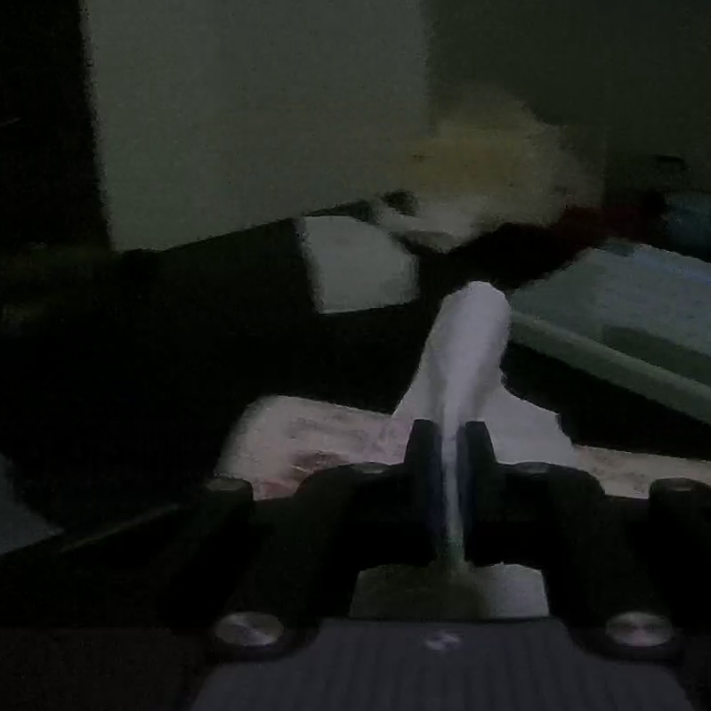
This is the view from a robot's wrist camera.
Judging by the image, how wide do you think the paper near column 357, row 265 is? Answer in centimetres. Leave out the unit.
7.5
